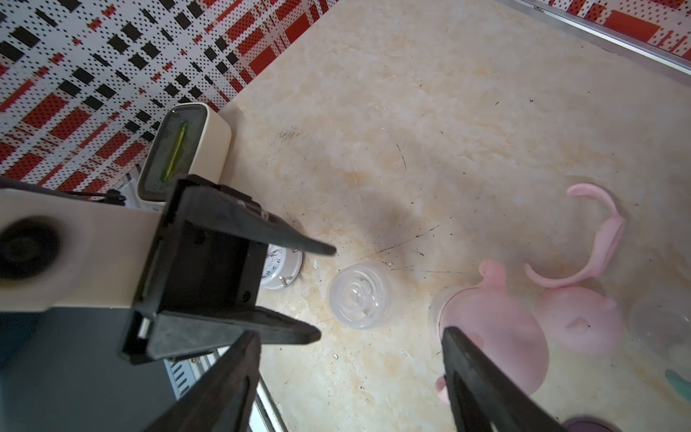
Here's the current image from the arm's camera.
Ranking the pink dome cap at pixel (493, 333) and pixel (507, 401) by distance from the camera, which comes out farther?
the pink dome cap at pixel (493, 333)

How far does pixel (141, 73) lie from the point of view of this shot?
approx. 46.9 cm

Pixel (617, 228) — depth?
approx. 26.7 cm

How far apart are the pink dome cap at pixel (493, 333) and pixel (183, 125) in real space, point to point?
approx. 56.0 cm

